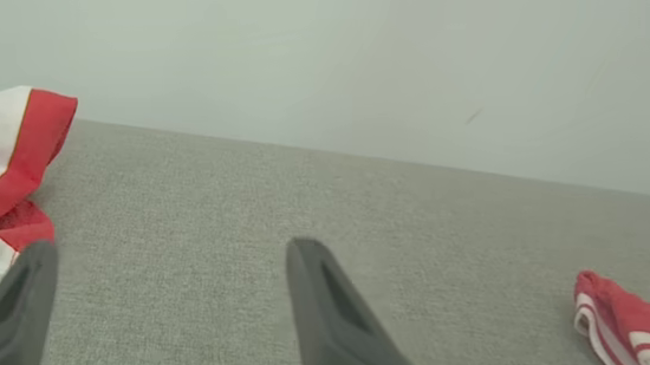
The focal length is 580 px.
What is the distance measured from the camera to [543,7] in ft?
2.062

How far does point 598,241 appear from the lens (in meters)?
0.414

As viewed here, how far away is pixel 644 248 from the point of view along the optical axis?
421 mm

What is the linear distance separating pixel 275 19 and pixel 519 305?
1.233 feet

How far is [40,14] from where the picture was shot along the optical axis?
53.6cm

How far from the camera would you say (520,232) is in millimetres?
399

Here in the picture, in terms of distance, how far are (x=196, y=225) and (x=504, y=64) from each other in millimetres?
430

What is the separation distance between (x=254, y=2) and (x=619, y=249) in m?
0.368

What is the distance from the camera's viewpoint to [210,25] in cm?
57.4

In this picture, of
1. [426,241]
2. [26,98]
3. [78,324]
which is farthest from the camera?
[426,241]

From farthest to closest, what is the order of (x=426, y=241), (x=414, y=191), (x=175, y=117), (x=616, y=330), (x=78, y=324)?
(x=175, y=117) → (x=414, y=191) → (x=426, y=241) → (x=616, y=330) → (x=78, y=324)

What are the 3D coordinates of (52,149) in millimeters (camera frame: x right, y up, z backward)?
(-139, 19, -277)

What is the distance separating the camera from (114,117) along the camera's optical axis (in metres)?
0.588

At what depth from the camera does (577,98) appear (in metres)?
0.673

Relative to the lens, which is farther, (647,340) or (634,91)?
(634,91)

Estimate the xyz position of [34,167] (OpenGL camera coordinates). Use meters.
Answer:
(-0.147, 0.010, -0.272)

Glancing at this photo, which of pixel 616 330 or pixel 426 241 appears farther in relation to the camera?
pixel 426 241

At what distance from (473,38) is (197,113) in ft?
0.913

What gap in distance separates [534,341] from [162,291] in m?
0.175

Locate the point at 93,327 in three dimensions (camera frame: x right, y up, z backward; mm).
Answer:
(-97, -62, -228)

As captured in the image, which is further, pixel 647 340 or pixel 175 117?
pixel 175 117

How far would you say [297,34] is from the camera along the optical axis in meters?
0.594

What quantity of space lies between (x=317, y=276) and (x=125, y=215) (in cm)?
23.2
